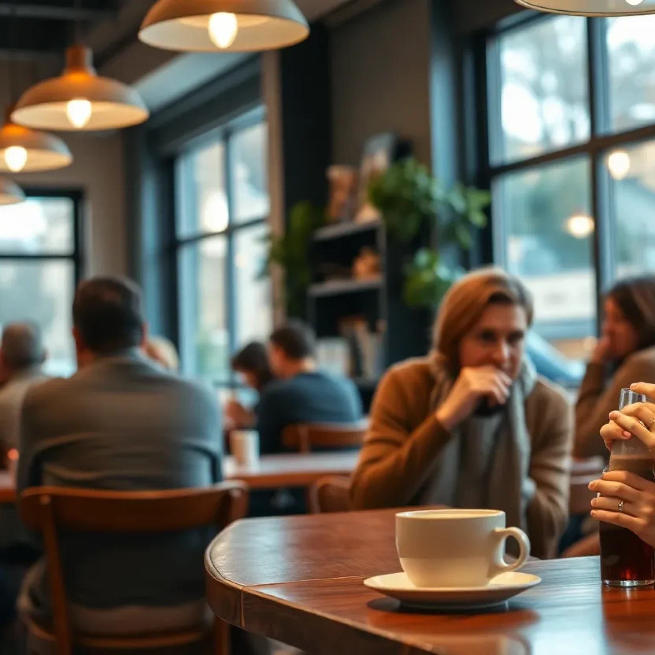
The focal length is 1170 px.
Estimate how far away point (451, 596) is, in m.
1.113
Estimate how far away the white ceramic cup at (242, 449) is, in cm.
382.8
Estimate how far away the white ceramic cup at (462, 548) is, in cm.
113.4
